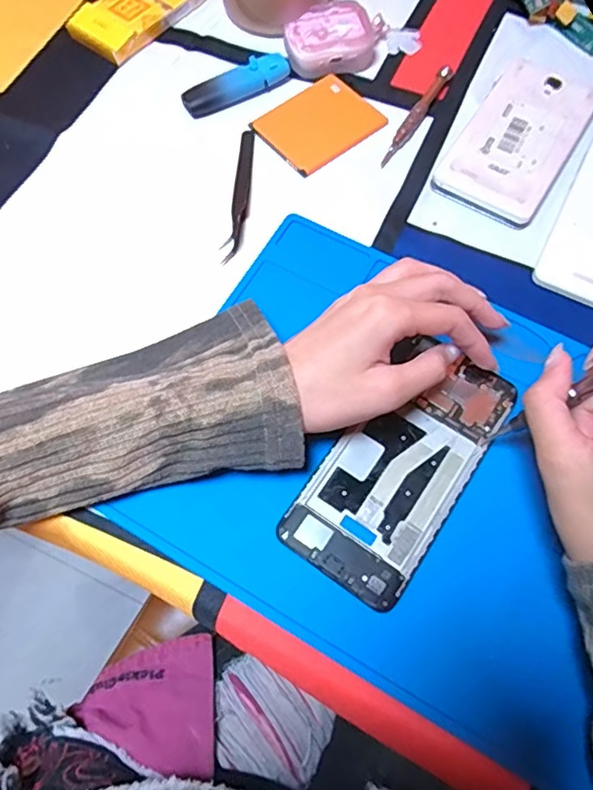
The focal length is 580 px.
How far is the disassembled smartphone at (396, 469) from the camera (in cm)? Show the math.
Opposite edges: (468, 360), (325, 576)
Actual span parallel to the image plane ~ 14.3 cm
Apparent span = sqrt((468 - 325)**2 + (576 - 360)**2) = 259 px
Distance from the camera = focal length * actual span / apparent span = 580 * 14.3 / 259 = 32.0 cm
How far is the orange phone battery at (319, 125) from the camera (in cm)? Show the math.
Opposite edges: (276, 151), (360, 96)
Actual span parallel to the image plane ~ 7.4 cm
Apparent span = sqrt((360 - 276)**2 + (151 - 96)**2) = 100 px
Distance from the camera = focal length * actual span / apparent span = 580 * 7.4 / 100 = 42.9 cm
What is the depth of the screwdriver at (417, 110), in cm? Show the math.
Opposite edges: (449, 66), (381, 167)
Actual span parallel to the image plane ~ 8.9 cm
Apparent span = sqrt((449 - 381)**2 + (167 - 66)**2) = 122 px
Distance from the camera = focal length * actual span / apparent span = 580 * 8.9 / 122 = 42.3 cm
